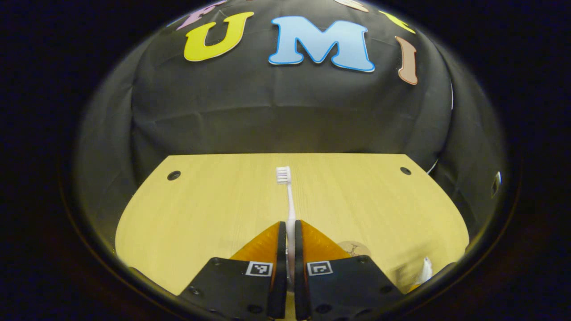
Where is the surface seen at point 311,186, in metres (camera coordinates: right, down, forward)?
(0.070, 0.071, 0.382)

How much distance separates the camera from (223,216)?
0.960 feet

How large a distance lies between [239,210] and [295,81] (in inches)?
20.20

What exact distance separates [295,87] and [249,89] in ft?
0.58

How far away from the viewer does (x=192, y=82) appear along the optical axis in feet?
1.36

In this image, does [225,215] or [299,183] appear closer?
[225,215]

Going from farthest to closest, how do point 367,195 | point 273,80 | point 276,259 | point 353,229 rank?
point 273,80 → point 367,195 → point 353,229 → point 276,259

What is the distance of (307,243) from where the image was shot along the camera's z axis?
0.10 metres

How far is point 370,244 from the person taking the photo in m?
0.21

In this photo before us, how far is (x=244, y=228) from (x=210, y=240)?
8.4 centimetres

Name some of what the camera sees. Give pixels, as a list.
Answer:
- toothbrush (291,213)

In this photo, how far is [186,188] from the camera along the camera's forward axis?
360 mm

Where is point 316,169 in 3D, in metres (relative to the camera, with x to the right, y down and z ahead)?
(0.100, 0.021, 0.454)

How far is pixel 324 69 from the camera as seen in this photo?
0.41 meters

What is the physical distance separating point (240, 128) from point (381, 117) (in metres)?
0.61

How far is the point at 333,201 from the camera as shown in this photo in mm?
328

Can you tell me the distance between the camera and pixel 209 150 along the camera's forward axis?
0.59 meters

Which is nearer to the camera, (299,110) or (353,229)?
(353,229)
